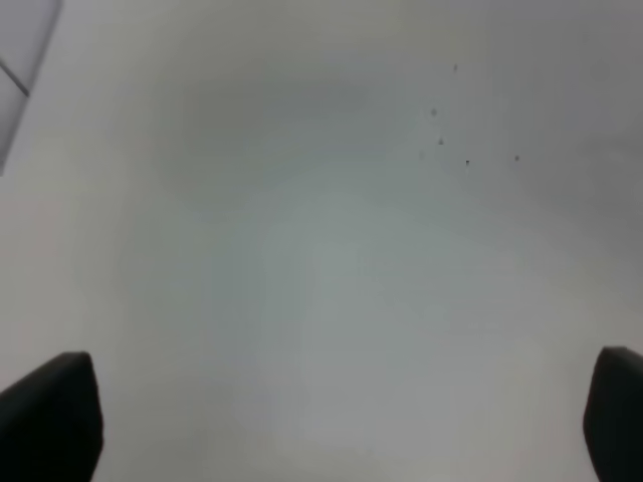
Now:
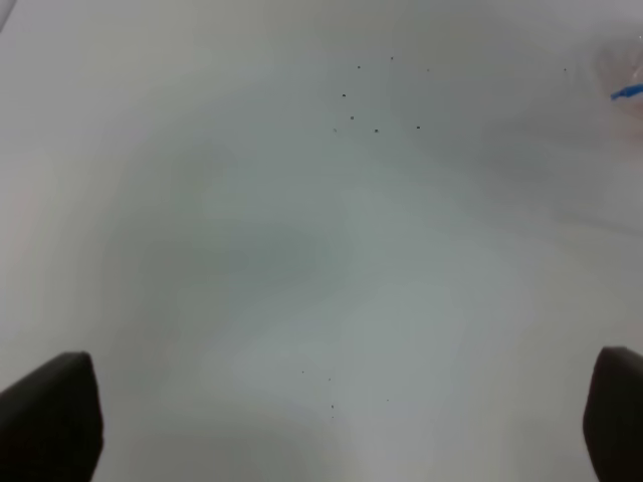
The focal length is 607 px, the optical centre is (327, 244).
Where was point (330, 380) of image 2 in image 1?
[387, 467]
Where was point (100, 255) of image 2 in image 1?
[148, 306]
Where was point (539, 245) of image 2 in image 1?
[628, 311]
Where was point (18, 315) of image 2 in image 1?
hidden
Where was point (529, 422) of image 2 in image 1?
out of view
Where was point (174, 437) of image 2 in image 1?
out of view
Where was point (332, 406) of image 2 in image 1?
out of view
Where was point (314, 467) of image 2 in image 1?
out of view
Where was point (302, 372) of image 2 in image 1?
[359, 455]
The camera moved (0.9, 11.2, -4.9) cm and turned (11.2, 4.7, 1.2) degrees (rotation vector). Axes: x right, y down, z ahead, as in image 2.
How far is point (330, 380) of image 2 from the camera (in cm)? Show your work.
Same point in image 1: (387, 467)
Lens distortion: small
With the camera's turn undone = (387, 467) rotated by (-11.2, -4.7, -1.2) degrees = (347, 611)
Shift in y = 611 - 380 = 231 px
Pixels from centre = 611 - 244 = 367 px
Depth = (focal length * move down - pixels from centre * move ahead) / shift = (607 * 11.2 - 367 * (-4.9)) / 231 = (6798.4 - (-1798.3)) / 231 = 8596.7 / 231 = 37.2 cm
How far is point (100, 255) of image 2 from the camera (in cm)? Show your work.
Same point in image 1: (148, 306)
Lens distortion: small
With the camera's turn undone = (148, 306) rotated by (-11.2, -4.7, -1.2) degrees = (86, 438)
Shift in y = 438 - 255 = 183 px
Pixels from centre = 438 - 244 = 194 px
Depth = (focal length * move down - pixels from centre * move ahead) / shift = (607 * 11.2 - 194 * (-4.9)) / 183 = (6798.4 - (-950.6)) / 183 = 7749 / 183 = 42.3 cm
